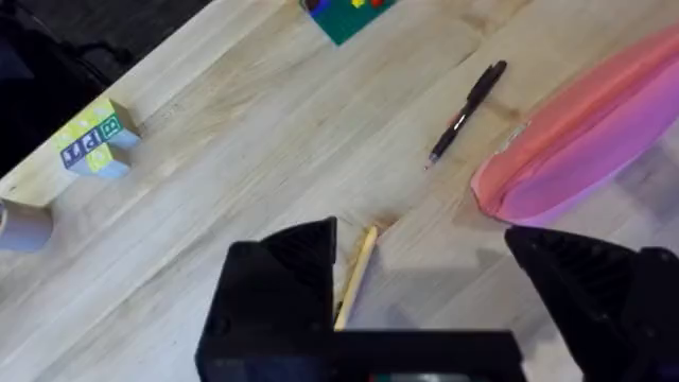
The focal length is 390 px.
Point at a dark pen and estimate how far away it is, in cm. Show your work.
Location: (493, 72)
Opposite edges: (425, 167), (502, 60)
Size in the image = sqrt((502 - 425)^2 + (167 - 60)^2) = 132 px
Actual size: about 14.1 cm
Distance = focal length * actual size / size in the image = 390 * 14.1 / 132 = 41.7 cm
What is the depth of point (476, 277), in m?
0.371
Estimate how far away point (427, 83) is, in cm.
43.3
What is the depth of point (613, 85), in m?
0.302
